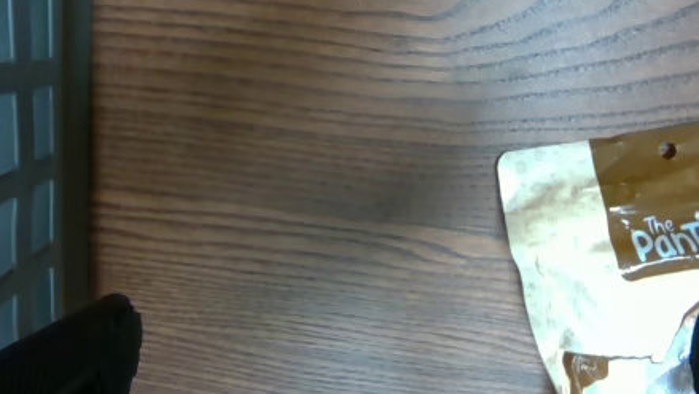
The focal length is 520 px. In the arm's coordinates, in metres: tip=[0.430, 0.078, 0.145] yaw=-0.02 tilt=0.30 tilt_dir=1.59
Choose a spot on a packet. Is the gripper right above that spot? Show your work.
Packet: at (669, 214)
Spot straight below the gripper: (407, 161)
Offset right in the picture ~ 0.120 m
Offset up in the picture ~ -0.021 m
Picture right, in the arm's axes = (cos(yaw), sin(yaw)) = (cos(-0.02), sin(-0.02)) = (1.000, -0.020)
Picture up, in the arm's axes = (-sin(yaw), cos(yaw)) = (0.020, 1.000)
Move = offset right * picture right + offset up * picture up = 0.120 * (1.000, -0.020) + (-0.021) * (0.020, 1.000) = (0.120, -0.023) m
Target = tip + move = (0.430, 0.078) + (0.120, -0.023) = (0.550, 0.055) m
Distance to move = sqrt(0.120**2 + (-0.023)**2) = 0.122 m
Lined up (within 0.02 m)? 0.122 >= 0.02, so no
